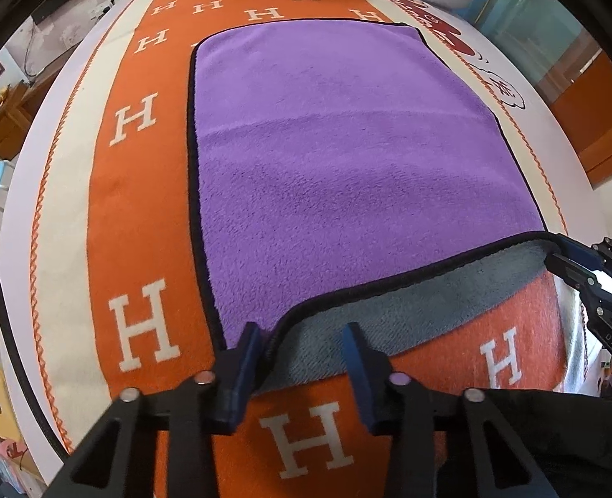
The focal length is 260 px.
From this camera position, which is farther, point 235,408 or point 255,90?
point 255,90

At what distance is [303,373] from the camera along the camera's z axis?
0.12 meters

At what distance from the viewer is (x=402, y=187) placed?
0.516 ft

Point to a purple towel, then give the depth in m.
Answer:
(341, 157), 0.159 m

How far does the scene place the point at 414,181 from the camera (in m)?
0.16

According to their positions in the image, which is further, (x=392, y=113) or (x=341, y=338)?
(x=392, y=113)

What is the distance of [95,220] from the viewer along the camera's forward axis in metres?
0.14

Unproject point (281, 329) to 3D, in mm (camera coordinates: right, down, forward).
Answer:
(-12, 40, 124)

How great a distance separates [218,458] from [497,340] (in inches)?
7.94

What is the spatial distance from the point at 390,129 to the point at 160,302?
195mm

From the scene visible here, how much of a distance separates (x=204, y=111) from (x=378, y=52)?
0.19 metres

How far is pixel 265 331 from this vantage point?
126 millimetres

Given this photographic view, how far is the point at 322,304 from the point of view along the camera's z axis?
129 mm

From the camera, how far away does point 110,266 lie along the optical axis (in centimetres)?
13.1

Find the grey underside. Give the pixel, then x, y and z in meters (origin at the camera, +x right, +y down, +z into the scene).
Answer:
(405, 316), at (0.053, 0.035, 0.128)

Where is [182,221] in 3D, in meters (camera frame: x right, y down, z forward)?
(-0.075, -0.017, 0.143)

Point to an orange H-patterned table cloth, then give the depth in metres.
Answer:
(141, 215), 0.142 metres

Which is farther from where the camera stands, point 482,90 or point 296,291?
point 482,90

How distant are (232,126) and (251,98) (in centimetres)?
3.2

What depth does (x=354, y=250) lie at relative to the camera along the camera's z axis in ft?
0.47
